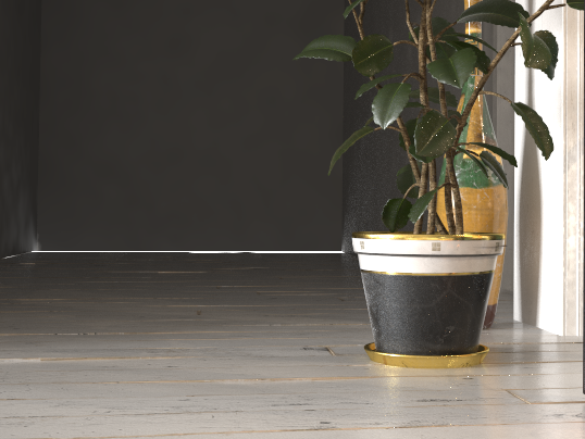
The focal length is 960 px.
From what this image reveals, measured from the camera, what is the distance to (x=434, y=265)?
2080 millimetres

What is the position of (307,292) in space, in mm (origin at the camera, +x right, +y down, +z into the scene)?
(65, 313, 4136)

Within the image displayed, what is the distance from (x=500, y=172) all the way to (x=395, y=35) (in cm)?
416

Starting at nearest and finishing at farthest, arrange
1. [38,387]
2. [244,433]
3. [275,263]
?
[244,433], [38,387], [275,263]

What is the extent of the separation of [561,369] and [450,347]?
0.25 m

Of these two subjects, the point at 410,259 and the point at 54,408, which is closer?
the point at 54,408

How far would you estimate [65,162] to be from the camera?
848cm

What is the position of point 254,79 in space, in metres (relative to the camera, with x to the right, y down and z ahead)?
(-0.33, -1.25, 8.62)

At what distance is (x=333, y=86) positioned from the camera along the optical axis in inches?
342

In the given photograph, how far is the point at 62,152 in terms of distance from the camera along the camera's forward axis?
8.47m

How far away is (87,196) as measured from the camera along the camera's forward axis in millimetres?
8497

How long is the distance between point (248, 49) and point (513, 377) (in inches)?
273

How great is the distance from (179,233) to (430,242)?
6629mm

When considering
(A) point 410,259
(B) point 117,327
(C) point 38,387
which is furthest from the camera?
(B) point 117,327

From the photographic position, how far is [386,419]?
62.1 inches

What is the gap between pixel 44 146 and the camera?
27.7 feet

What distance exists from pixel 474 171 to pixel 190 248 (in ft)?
19.7

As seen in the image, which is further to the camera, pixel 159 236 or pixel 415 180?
pixel 159 236

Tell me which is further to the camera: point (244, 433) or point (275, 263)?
point (275, 263)

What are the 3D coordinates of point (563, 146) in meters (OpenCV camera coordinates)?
(0.77, -0.21, 2.67)

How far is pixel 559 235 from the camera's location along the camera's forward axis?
8.82 feet

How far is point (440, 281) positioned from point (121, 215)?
668 cm

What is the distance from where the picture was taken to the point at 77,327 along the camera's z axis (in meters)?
2.87
